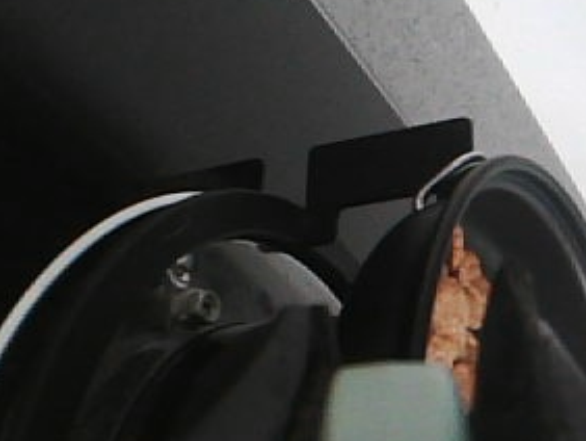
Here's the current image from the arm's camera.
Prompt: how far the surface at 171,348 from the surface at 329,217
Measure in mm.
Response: roughly 69 millimeters

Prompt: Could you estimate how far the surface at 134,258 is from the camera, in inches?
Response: roughly 9.0 inches

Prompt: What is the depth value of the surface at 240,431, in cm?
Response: roughly 9.1 centimeters

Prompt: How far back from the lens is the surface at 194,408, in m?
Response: roughly 0.213 meters

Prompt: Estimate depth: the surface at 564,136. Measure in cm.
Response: roughly 53.0 centimeters

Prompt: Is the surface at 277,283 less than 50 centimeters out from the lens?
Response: yes

